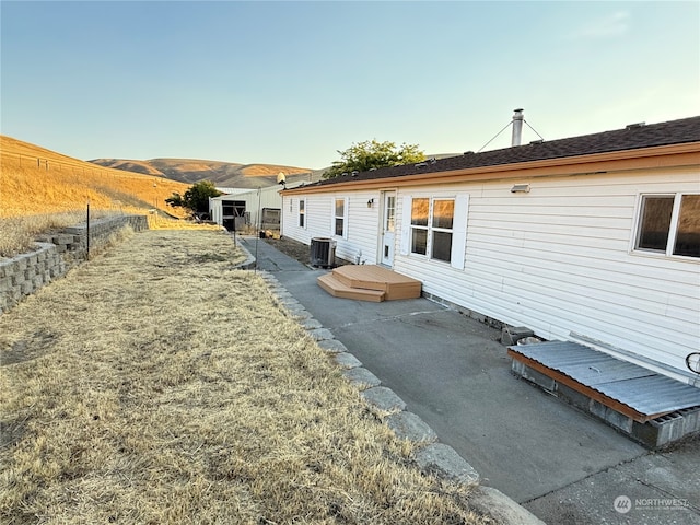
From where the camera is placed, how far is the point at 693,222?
10.7 feet

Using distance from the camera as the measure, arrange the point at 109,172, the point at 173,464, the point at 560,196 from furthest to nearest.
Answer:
1. the point at 109,172
2. the point at 560,196
3. the point at 173,464

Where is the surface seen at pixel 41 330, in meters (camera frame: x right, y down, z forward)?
(-3.83, 0.85, 4.33)

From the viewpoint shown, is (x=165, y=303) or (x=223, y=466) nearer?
(x=223, y=466)

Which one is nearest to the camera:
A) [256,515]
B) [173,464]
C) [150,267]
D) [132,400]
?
[256,515]

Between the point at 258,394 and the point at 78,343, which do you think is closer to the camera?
the point at 258,394

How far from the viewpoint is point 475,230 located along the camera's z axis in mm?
5859

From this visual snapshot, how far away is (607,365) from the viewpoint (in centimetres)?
355

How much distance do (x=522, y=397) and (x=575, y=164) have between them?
2847mm

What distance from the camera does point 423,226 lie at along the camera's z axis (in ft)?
23.3

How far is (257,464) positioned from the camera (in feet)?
6.96

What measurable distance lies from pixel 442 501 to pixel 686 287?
10.4 feet

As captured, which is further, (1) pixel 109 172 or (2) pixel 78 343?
(1) pixel 109 172

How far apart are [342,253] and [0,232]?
768cm

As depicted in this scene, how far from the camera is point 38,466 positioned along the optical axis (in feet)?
6.63

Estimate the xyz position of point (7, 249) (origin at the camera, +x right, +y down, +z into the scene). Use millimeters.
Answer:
(-5414, -199, 5512)

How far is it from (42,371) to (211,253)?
28.6ft

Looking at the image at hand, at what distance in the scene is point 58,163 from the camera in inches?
1673

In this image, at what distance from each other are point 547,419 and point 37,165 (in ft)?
151

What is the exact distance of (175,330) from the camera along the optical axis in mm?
4500

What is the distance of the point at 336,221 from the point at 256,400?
9.21m

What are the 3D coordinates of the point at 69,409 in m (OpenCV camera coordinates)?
(-2.11, 1.10, 2.62)

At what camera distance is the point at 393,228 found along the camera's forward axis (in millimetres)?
8555
